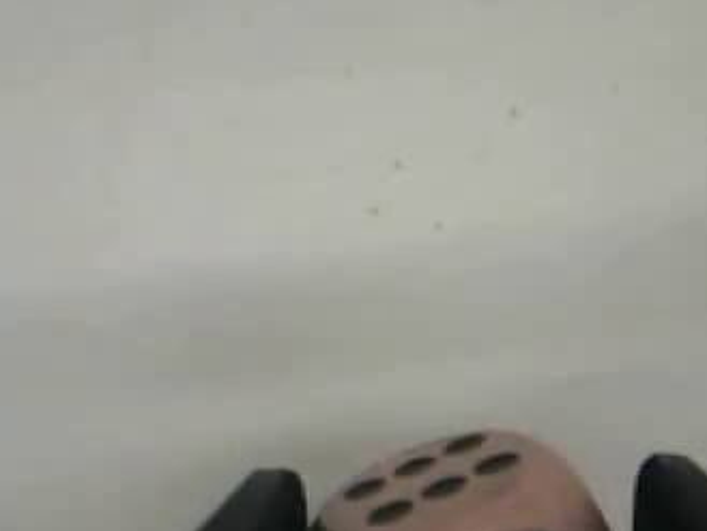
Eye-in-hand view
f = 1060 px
How far does point (x=211, y=263) lie from the point of view of this shot, in centimetres? No need to be exact. 20
What's the distance to point (x=654, y=239) from the camera position, in centimetres? No need to be exact. 21
Camera-to-point (x=630, y=46) range, in centimetres? No need to be exact. 21
Let me know the depth of point (x=254, y=183). (in centimetres) No need to be exact. 20
What's the depth of point (x=117, y=357) in this frame, in centimetres? No need to be exact. 20
depth of point (x=271, y=168)
(in centimetres) No need to be exact. 20
Estimate the camera's range to point (x=319, y=110). (in centimetres) No need to be exact. 20
Report the point-to-point distance between point (x=254, y=183) and point (x=630, y=46). (in centimetres) No need to be exact. 8
